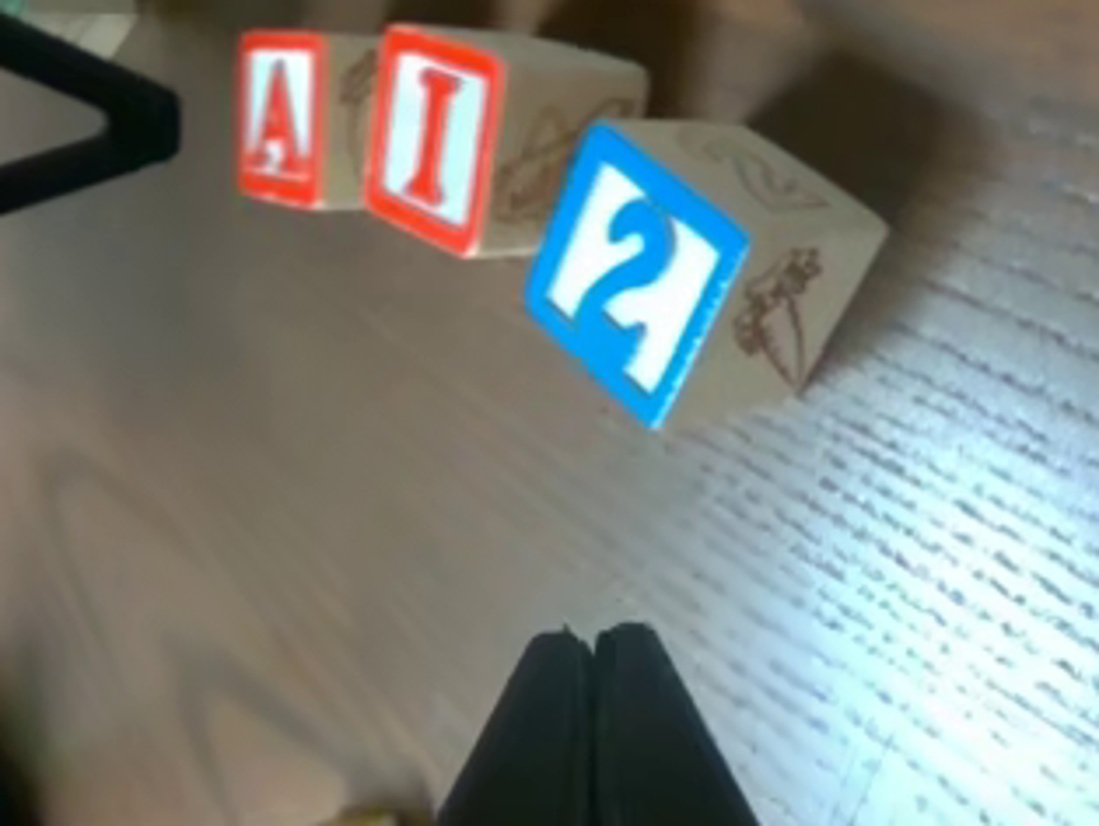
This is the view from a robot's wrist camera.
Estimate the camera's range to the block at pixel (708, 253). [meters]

0.132 metres.

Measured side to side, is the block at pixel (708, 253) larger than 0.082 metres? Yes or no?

No.

